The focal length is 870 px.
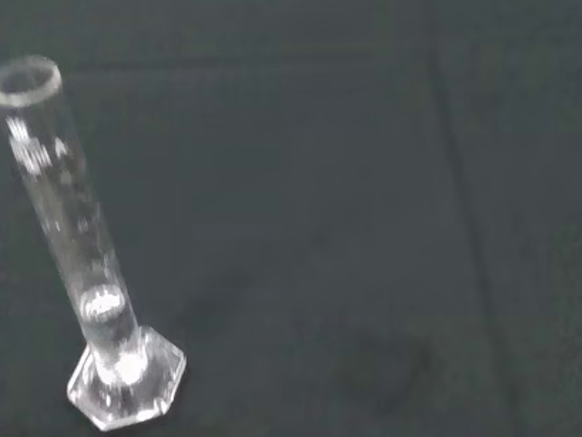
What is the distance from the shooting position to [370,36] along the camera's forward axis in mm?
682

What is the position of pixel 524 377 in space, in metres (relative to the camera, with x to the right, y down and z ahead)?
(0.118, 0.081, 0.446)

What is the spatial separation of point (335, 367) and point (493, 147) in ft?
0.675

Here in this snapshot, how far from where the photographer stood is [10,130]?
0.329 meters

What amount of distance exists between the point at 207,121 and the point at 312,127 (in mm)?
76

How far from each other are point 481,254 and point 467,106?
142 mm

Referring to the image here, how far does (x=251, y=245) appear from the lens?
1.726ft

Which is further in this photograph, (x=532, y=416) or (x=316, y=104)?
(x=316, y=104)

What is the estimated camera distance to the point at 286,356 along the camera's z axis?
0.465 m

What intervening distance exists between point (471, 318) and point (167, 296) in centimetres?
17.2

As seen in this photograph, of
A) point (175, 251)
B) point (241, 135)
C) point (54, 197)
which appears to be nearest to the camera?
point (54, 197)

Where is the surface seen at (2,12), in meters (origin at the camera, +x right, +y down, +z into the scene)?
(-0.248, -0.178, 0.747)

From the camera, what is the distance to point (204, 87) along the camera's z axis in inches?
25.53

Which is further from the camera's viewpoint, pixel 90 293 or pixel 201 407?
pixel 201 407

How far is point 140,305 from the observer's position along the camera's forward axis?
498 mm

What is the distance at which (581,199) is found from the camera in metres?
0.535

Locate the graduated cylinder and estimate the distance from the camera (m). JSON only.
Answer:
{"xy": [81, 244], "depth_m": 0.373}

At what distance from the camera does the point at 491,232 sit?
20.49 inches
